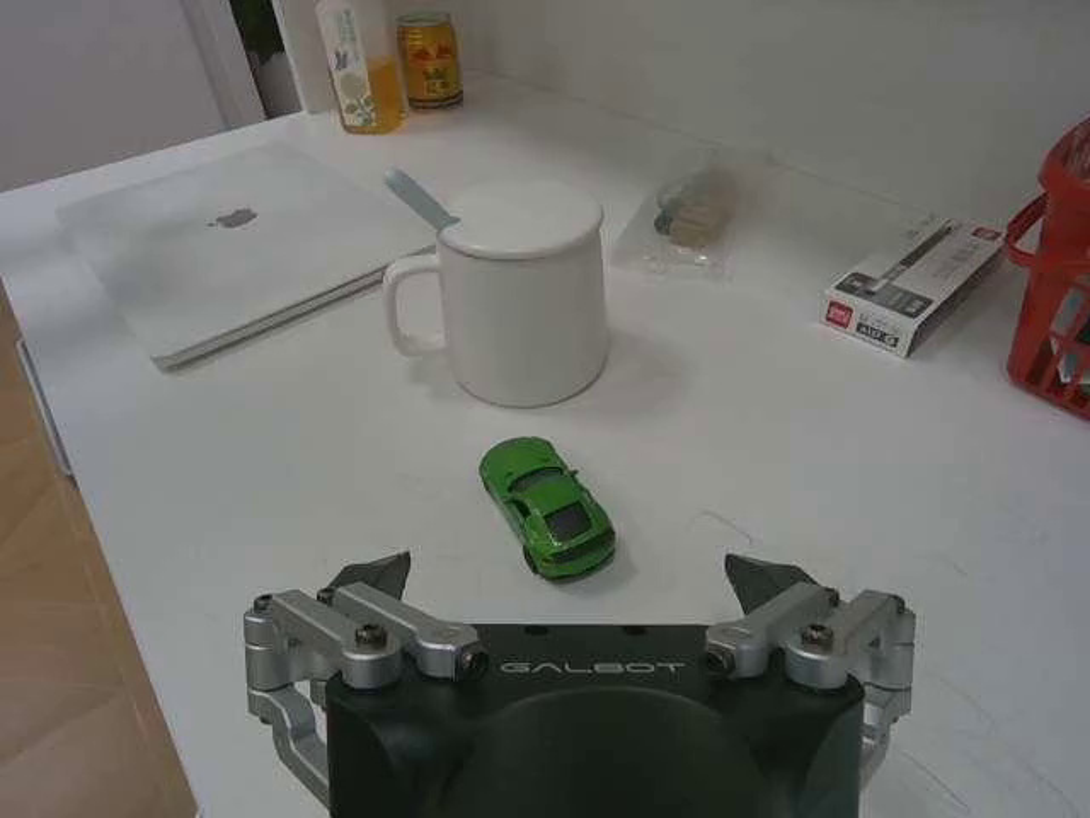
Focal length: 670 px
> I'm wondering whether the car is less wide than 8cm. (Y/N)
Y.
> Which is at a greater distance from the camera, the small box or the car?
small box
